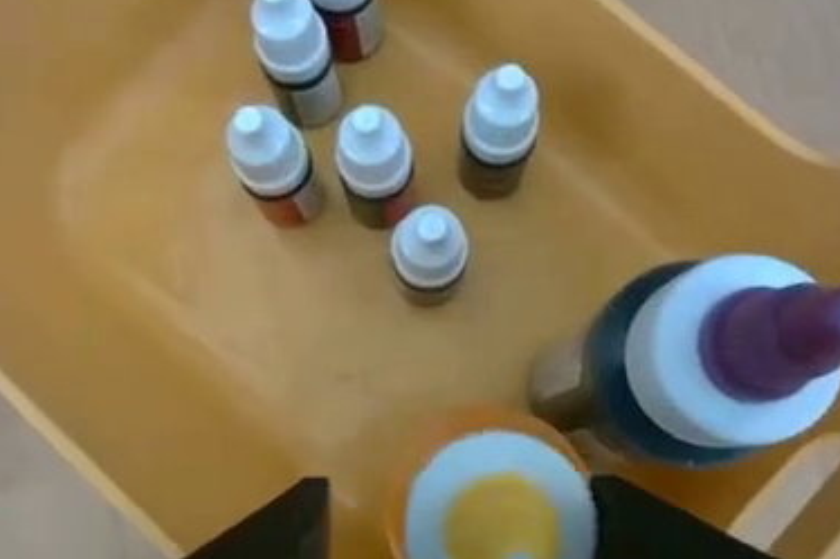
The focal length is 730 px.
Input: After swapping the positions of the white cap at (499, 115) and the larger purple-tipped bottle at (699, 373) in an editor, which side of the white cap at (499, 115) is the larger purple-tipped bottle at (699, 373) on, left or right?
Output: Left
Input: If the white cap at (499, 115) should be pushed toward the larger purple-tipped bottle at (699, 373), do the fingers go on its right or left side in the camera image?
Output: Left
